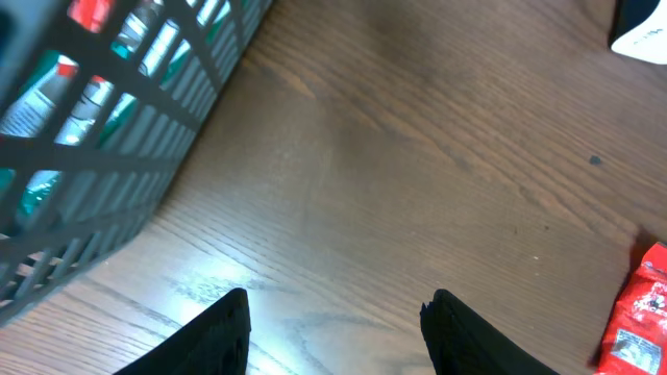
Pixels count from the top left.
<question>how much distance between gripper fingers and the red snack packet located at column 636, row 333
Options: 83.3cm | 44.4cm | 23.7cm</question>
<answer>44.4cm</answer>
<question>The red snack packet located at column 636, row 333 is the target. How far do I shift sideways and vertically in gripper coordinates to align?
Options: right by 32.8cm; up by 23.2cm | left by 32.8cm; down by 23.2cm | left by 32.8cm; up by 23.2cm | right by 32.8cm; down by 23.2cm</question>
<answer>right by 32.8cm; down by 23.2cm</answer>
